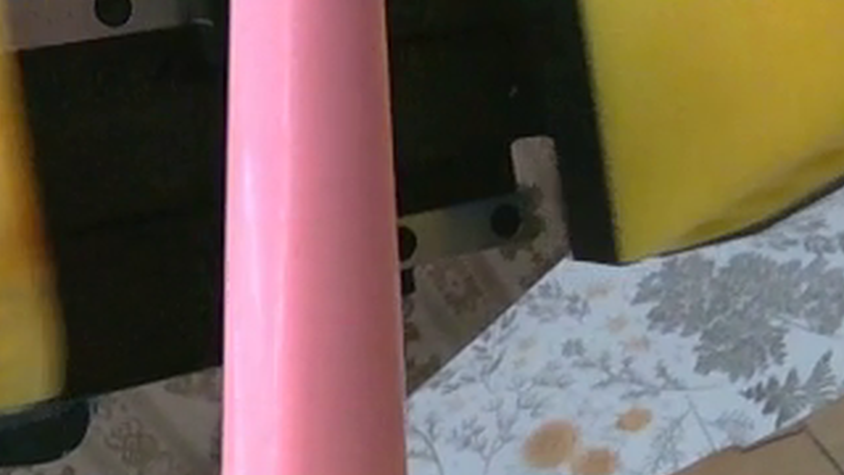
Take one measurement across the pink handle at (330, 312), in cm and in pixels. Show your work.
Physical size ≈ 1.1 cm
Edges: (228, 312), (399, 312)
Size in pixels = 399 - 228 = 171 px
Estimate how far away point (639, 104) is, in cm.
14.2
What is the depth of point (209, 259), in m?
0.154
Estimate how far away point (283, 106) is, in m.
0.064
